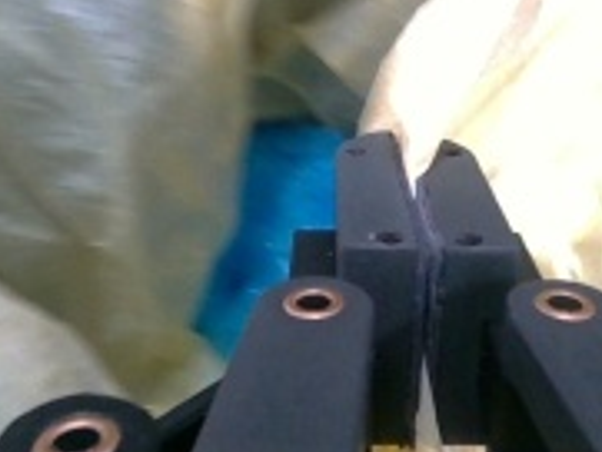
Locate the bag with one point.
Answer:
[550,117]

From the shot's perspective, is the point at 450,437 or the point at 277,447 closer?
the point at 277,447

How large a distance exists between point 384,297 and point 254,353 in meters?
0.022

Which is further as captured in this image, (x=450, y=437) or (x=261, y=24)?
(x=261, y=24)

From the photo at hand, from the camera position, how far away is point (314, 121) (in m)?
0.330

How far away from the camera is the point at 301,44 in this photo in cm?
29.5

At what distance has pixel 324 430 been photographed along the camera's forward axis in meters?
0.061

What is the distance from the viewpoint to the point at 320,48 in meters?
0.286

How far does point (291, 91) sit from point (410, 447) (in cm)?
24.1

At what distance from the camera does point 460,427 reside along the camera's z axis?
0.092 meters

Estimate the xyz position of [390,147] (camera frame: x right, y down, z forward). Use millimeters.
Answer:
(15, -13, 120)

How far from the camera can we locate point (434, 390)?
92 millimetres

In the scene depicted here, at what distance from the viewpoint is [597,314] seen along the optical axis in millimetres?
75

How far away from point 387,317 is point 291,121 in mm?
251

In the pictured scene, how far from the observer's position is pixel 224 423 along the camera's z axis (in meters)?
0.063

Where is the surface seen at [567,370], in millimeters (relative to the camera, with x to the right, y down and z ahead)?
(25, 14, 66)
